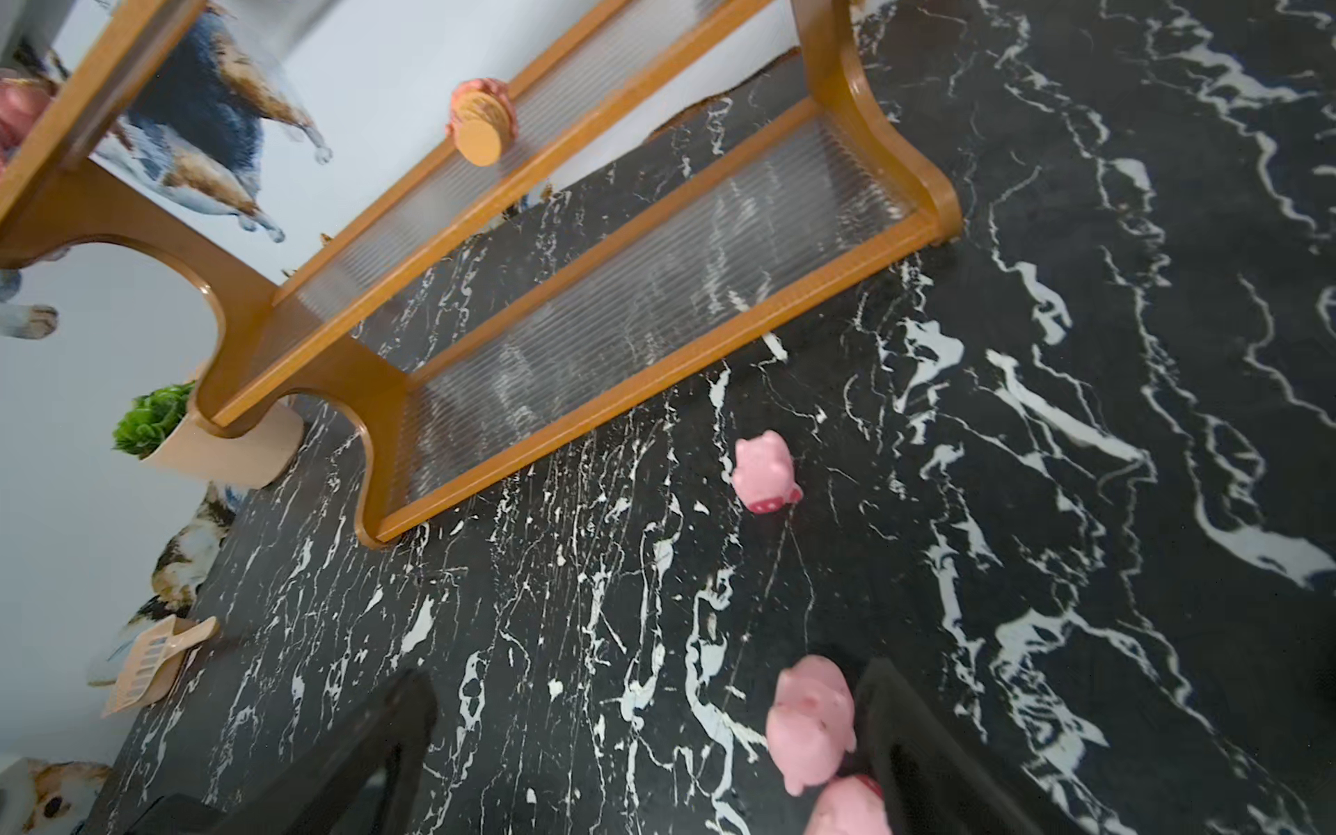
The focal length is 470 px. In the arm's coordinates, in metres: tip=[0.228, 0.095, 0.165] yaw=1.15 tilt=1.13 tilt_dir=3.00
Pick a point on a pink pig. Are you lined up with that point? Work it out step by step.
Pink pig: pixel (762, 474)
Spot straight below the gripper: (809, 725)
Offset right in the image: about -0.007 m
Offset up in the image: about 0.106 m
Image right, in the arm's axes = (cos(yaw), sin(yaw)) = (cos(1.15), sin(1.15)) = (0.408, 0.913)
Image up, in the arm's axes = (-sin(yaw), cos(yaw)) = (-0.913, 0.408)
Move = offset right * image right + offset up * image up = -0.007 * (0.408, 0.913) + 0.106 * (-0.913, 0.408) = (-0.100, 0.037) m
Target = tip + move = (0.228, 0.095) + (-0.100, 0.037) = (0.128, 0.132) m
Length of the move = sqrt((-0.100)^2 + 0.037^2) = 0.107 m
Lined up (within 0.02 m)? 0.107 >= 0.02, so no
